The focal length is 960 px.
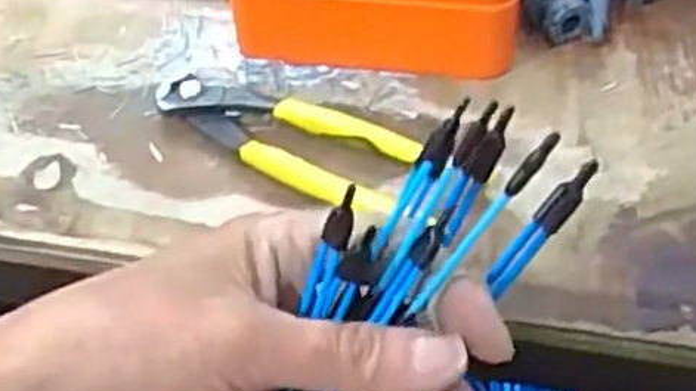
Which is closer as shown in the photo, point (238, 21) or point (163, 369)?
point (163, 369)

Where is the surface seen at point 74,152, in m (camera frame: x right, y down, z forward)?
(-0.131, -0.020, 0.455)

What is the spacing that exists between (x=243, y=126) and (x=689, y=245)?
0.207 meters

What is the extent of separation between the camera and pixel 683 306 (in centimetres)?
37.7

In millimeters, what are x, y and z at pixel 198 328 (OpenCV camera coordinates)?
(-38, 34, 241)

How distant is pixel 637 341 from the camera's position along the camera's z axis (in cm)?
37.3

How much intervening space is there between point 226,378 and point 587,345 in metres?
0.188

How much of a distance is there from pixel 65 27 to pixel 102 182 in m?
0.124

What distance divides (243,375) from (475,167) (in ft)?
0.283

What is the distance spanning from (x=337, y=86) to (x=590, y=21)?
0.424 ft

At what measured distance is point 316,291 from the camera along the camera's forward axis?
0.857 feet

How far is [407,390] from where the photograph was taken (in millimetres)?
250

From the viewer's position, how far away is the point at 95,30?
0.519 m

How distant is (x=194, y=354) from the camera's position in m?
0.239

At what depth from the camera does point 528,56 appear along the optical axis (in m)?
0.479

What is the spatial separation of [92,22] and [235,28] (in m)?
0.084

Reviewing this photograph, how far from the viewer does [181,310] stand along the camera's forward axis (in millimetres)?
244

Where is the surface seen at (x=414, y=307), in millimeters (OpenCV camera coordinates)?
(18, 31, 262)

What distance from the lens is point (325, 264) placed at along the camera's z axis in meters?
0.259
